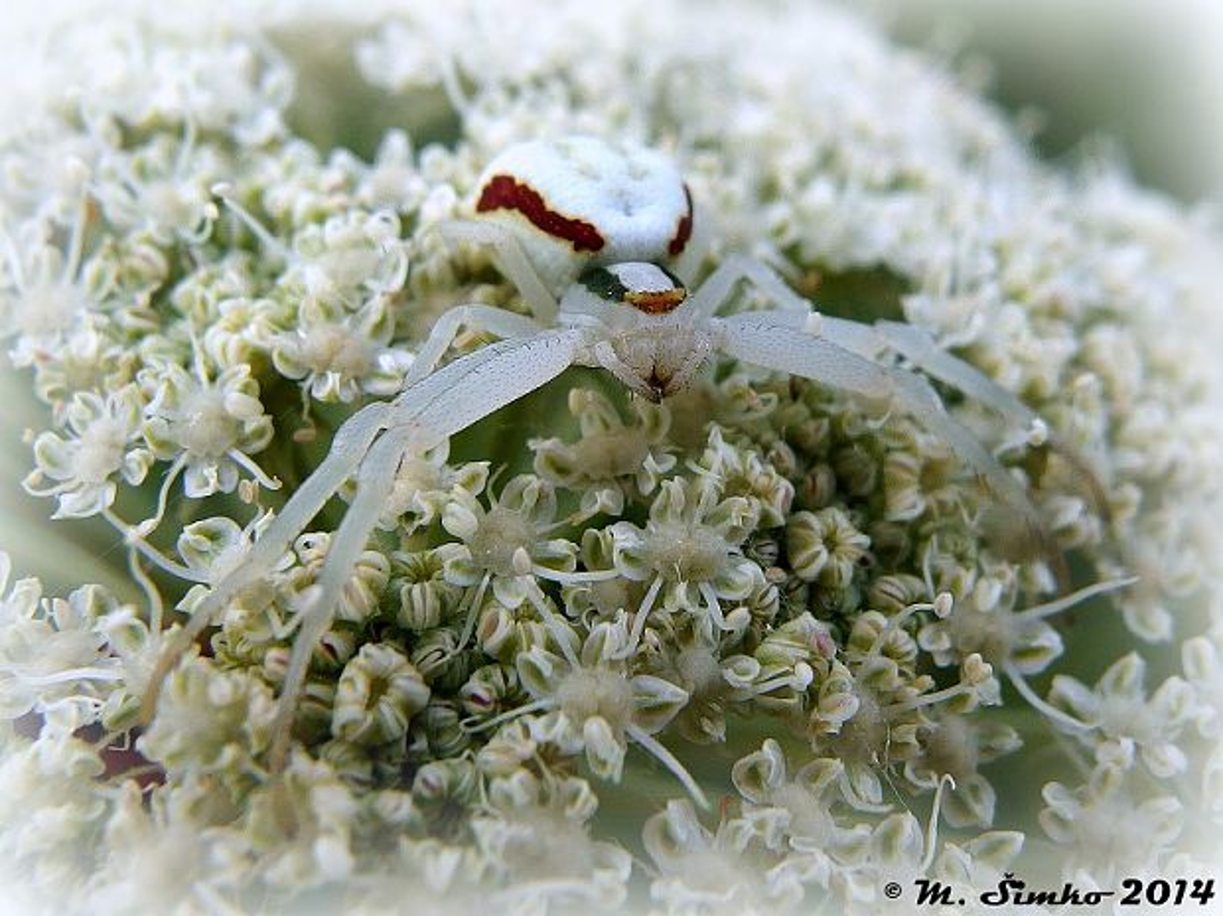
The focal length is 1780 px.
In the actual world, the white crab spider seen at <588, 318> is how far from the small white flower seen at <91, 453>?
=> 1.2 centimeters
